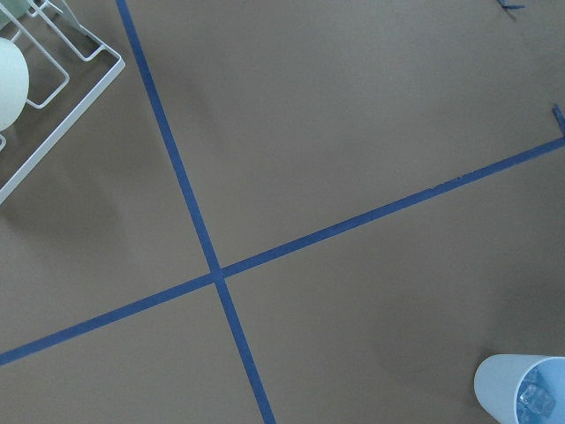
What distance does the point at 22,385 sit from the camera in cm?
37.0

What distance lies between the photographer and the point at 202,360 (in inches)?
15.06

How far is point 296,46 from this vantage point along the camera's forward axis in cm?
44.3

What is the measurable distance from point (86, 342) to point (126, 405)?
0.07m

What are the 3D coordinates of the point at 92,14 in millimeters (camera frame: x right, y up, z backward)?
(-203, 213, -436)

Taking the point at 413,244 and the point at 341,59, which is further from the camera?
the point at 341,59

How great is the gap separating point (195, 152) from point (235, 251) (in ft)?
0.36

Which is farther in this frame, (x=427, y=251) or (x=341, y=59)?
(x=341, y=59)

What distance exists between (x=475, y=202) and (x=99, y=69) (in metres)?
0.41

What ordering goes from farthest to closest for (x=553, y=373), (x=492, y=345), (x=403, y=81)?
(x=403, y=81) > (x=492, y=345) > (x=553, y=373)

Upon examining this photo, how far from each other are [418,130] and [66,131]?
1.184 ft

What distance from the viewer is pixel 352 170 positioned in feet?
1.39

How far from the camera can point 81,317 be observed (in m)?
0.38

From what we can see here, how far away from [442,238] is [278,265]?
16.8 centimetres

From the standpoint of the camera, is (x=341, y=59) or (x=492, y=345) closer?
(x=492, y=345)

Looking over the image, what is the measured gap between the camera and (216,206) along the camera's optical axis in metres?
0.41

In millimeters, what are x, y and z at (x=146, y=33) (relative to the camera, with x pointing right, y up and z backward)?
(-145, 193, -436)

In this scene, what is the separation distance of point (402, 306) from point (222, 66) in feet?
1.01

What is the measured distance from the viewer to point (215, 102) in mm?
427

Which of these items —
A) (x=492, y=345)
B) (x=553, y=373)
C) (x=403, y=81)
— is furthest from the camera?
(x=403, y=81)

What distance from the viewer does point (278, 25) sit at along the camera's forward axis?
446 millimetres

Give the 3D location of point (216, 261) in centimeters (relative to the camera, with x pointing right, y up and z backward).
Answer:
(-6.4, -4.6, -39.9)

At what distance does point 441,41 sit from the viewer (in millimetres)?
454
